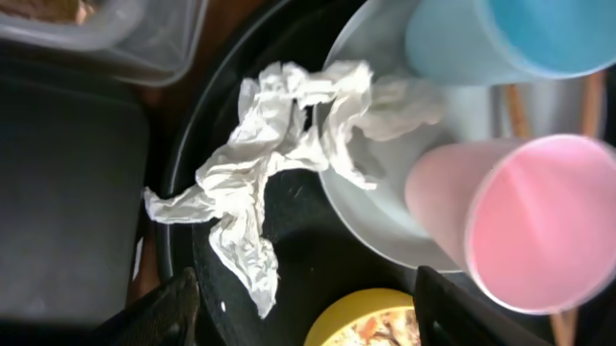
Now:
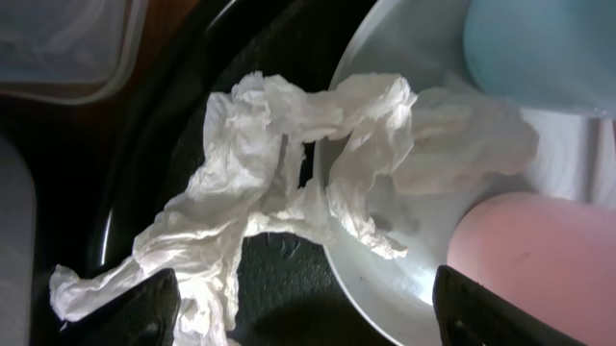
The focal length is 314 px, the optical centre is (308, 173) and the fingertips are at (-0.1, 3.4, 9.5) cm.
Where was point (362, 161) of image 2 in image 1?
[342, 115]
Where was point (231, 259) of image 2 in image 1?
[260, 184]
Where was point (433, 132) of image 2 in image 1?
[386, 98]
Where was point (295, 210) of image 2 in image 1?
[301, 152]
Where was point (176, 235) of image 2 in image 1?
[225, 166]
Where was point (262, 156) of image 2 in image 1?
[278, 118]
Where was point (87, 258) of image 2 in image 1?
[162, 188]
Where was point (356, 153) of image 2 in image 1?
[338, 110]
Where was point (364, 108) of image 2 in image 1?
[342, 80]
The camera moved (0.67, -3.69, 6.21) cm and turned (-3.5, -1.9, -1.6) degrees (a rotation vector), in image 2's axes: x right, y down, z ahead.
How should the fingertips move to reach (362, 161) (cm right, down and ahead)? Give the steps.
In image 1: (342, 115)
Lens distortion: small
Corrected for the turn = (342, 115) rotated by (3.5, 1.9, 1.6) degrees = (355, 96)
Shift in y = 96 - 161 = -65 px
Pixels from centre = 96 - 173 = -77 px
Depth = (focal length * move down - pixels from centre * move ahead) / shift = (314 * (-3.69) - (-77) * 6.21) / (-65) = (-1158.66 - (-478.17)) / (-65) = -680.49 / (-65) = 10.5 cm
Right of the camera = (x - centre x) * depth / focal length = (362 - 308) * 10.5 / 314 = 1.8 cm
Down from the camera = (y - centre y) * depth / focal length = (161 - 173) * 10.5 / 314 = -0.4 cm
From the fingertips = (right, down, depth) - fingertips = (1.8, -0.4, 10.5) - (-0.1, 3.4, 9.5) = (1.9, -3.8, 1.0) cm
Between the fingers? no
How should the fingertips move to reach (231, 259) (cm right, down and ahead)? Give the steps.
In image 1: (260, 184)
Lens distortion: small
Corrected for the turn = (260, 184) rotated by (3.5, 1.9, 1.6) degrees = (271, 164)
Shift in y = 164 - 259 = -95 px
Pixels from centre = 164 - 173 = -9 px
Depth = (focal length * move down - pixels from centre * move ahead) / shift = (314 * (-3.69) - (-9) * 6.21) / (-95) = (-1158.66 - (-55.89)) / (-95) = -1102.77 / (-95) = 11.6 cm
Right of the camera = (x - centre x) * depth / focal length = (231 - 308) * 11.6 / 314 = -2.8 cm
Down from the camera = (y - centre y) * depth / focal length = (259 - 173) * 11.6 / 314 = 3.2 cm
From the fingertips = (right, down, depth) - fingertips = (-2.8, 3.2, 11.6) - (-0.1, 3.4, 9.5) = (-2.7, -0.2, 2.1) cm
Between the fingers? no
